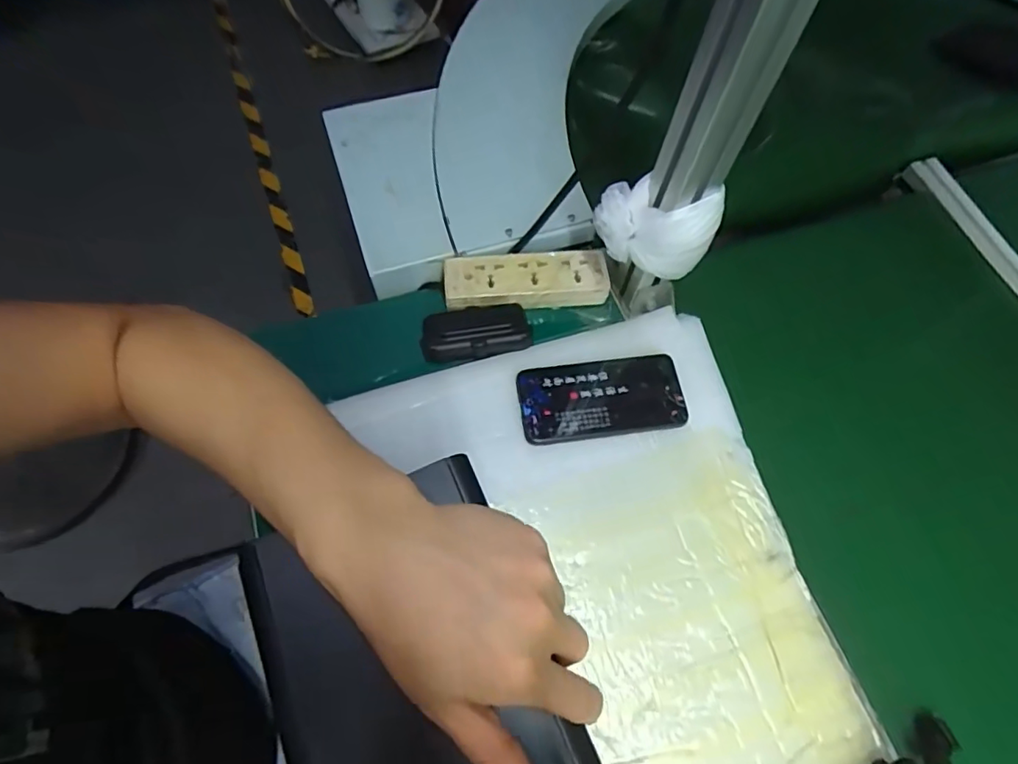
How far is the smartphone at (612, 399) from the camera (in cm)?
53.6
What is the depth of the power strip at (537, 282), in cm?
58.1
